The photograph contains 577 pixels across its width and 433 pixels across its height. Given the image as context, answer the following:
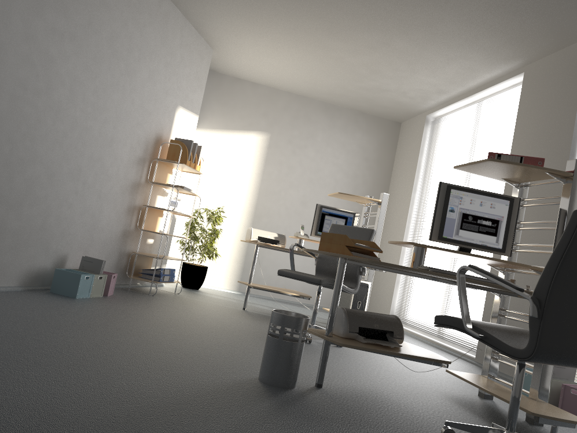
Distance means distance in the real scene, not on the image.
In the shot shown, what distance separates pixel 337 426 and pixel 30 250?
2921 millimetres

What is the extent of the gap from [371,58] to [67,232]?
11.9ft

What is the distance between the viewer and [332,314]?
9.23ft

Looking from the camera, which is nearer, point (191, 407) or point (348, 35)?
point (191, 407)

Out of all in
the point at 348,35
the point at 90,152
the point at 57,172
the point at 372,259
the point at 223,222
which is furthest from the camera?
the point at 223,222

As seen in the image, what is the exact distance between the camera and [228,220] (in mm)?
7220

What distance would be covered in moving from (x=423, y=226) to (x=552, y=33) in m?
3.02

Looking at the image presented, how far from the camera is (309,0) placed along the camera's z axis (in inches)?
185

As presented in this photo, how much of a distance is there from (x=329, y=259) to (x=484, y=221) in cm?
176

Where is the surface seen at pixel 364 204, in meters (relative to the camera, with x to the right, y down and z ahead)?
(0.92, -0.15, 6.20)

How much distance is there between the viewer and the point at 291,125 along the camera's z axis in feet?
24.5

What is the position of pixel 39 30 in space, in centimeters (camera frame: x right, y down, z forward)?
(-179, -133, 368)

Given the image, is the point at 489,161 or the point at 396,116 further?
the point at 396,116

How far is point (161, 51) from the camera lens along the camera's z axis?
528 centimetres

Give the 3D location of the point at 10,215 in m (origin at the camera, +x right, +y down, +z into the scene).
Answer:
(-2.02, -0.01, 3.72)

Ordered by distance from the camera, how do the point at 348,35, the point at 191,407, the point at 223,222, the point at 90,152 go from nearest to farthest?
1. the point at 191,407
2. the point at 90,152
3. the point at 348,35
4. the point at 223,222

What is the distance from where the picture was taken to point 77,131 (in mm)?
4260

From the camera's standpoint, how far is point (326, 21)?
5.04 metres

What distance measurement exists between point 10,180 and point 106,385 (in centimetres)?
221

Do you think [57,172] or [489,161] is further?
[57,172]

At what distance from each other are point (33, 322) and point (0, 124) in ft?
4.72

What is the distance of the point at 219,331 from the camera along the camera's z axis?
3873mm

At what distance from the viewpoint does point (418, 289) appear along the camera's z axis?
665 centimetres
